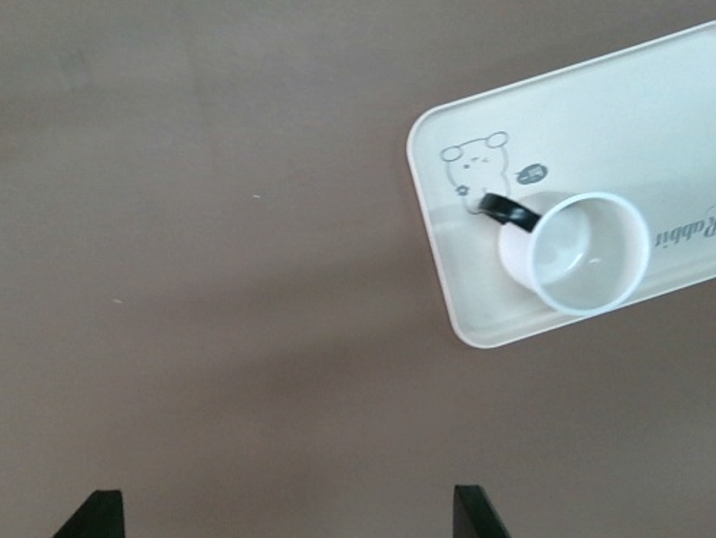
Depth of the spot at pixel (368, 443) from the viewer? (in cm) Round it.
53 centimeters

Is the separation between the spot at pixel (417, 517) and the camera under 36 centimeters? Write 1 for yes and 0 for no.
0

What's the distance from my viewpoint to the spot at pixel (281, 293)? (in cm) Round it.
49 centimeters

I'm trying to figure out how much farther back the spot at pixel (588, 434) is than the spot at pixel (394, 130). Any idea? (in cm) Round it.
7 centimeters

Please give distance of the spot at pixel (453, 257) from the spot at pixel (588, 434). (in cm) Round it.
23 centimeters

